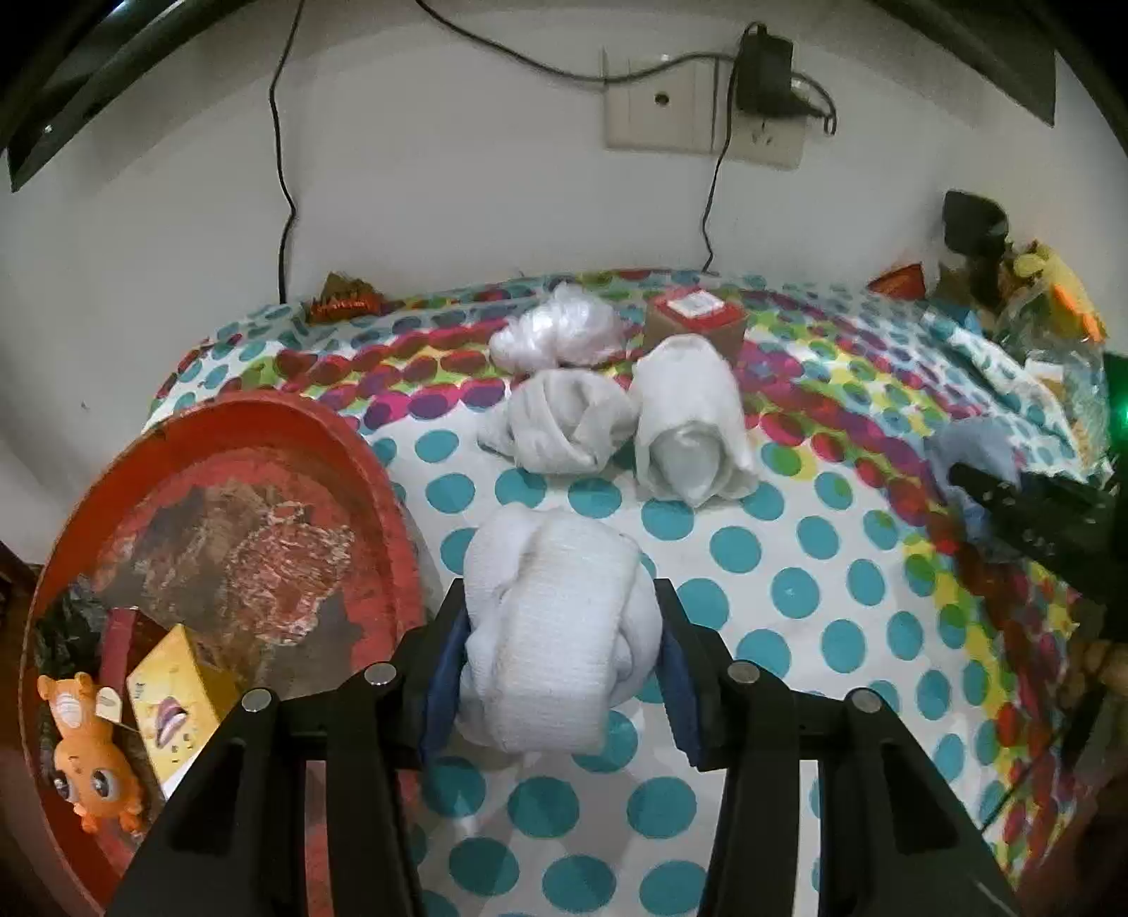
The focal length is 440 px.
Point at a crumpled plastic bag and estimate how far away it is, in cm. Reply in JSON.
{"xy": [556, 331], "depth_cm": 23.5}
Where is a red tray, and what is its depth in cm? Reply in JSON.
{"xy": [381, 480], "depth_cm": 16.3}
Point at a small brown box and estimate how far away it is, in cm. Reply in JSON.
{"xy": [695, 322], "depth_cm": 21.9}
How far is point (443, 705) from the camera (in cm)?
7.4
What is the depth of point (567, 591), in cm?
8.5
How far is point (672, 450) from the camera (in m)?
0.170
